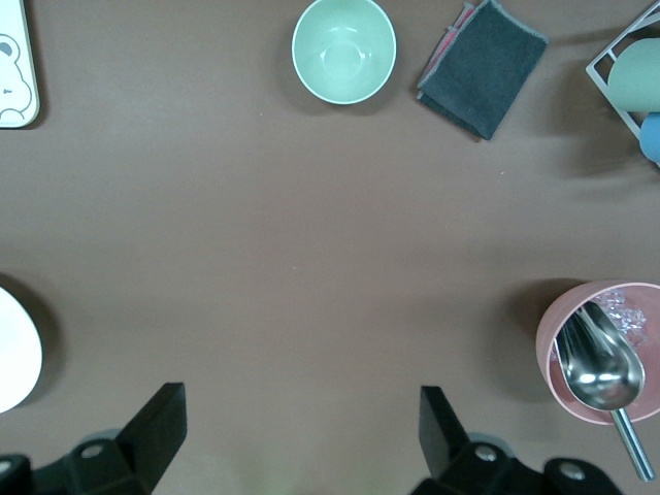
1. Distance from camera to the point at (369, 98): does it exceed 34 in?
No
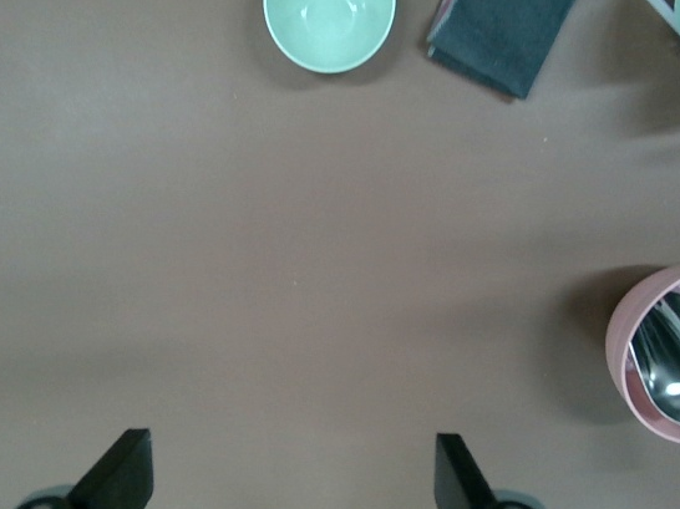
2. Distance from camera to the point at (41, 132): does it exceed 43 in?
No
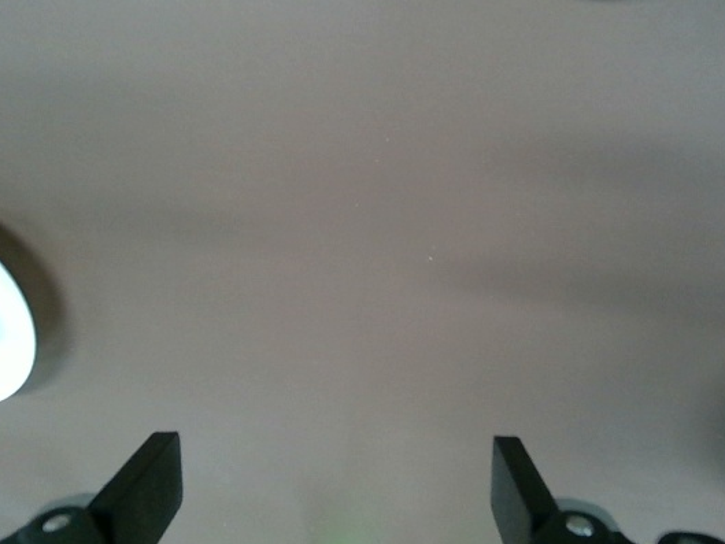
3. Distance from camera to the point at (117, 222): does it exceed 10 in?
Yes
